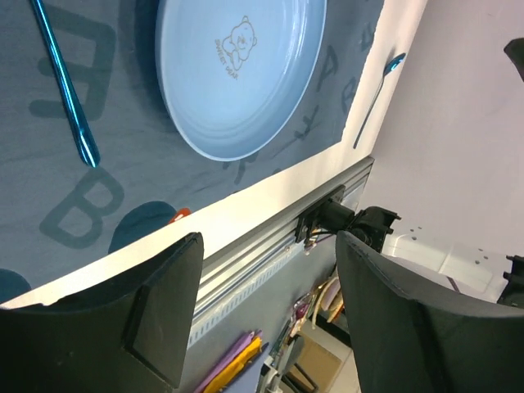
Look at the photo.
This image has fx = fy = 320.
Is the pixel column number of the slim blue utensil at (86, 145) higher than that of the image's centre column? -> no
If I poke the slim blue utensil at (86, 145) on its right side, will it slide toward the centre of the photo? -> no
